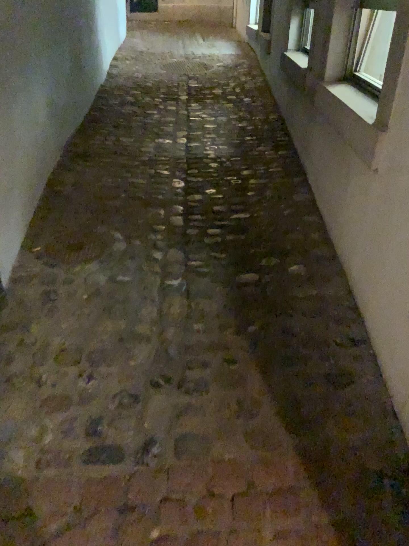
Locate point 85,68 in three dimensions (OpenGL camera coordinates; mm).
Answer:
(-992, 1664, -3795)

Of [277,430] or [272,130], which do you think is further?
[272,130]

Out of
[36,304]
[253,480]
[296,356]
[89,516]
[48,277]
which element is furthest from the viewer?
[48,277]

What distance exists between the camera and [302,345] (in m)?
1.67

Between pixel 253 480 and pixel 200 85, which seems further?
pixel 200 85

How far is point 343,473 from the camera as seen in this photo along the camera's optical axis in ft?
4.16

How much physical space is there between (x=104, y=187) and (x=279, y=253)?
3.86ft

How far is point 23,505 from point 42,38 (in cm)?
248

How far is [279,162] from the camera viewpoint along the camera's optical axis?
307cm

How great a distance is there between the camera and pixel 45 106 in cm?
264

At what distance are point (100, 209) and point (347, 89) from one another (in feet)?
4.64

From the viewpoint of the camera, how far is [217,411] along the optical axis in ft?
4.75

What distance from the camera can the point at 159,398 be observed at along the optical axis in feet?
4.87

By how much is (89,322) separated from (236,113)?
9.29ft

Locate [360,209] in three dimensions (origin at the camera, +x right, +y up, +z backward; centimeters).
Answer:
(61, 23, -176)

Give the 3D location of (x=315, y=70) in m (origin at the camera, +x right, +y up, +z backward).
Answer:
(0.65, 1.15, -2.65)

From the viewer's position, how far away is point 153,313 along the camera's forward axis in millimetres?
1827

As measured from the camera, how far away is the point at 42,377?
1.53 meters

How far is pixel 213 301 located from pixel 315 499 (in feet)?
2.87

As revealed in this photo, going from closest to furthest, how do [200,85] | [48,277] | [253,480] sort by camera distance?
[253,480], [48,277], [200,85]

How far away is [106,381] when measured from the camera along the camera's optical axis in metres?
1.53

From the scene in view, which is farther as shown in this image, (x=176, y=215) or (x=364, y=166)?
(x=176, y=215)

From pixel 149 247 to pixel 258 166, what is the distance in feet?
3.83
